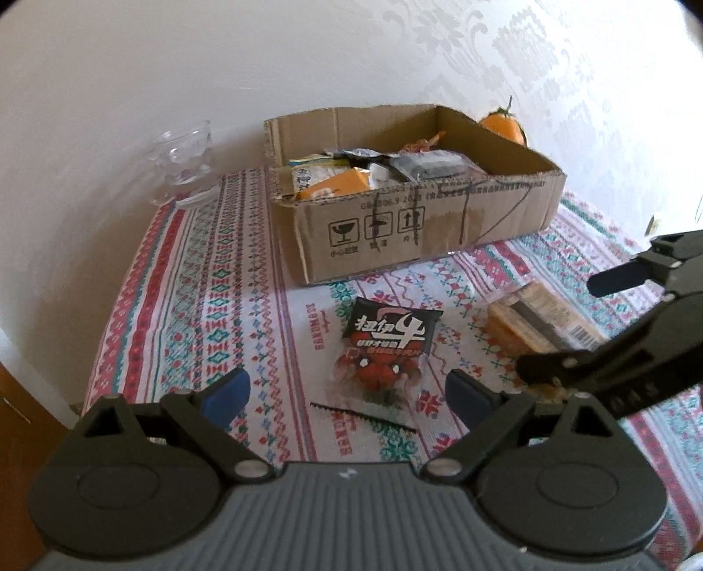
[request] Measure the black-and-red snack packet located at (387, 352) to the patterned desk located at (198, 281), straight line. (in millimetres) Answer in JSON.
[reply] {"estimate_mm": 173}
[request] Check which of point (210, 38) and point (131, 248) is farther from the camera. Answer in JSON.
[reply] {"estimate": "point (131, 248)"}
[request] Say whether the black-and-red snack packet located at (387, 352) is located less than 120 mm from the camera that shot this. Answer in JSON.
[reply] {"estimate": false}
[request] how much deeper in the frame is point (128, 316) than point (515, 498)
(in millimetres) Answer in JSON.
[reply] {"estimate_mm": 185}
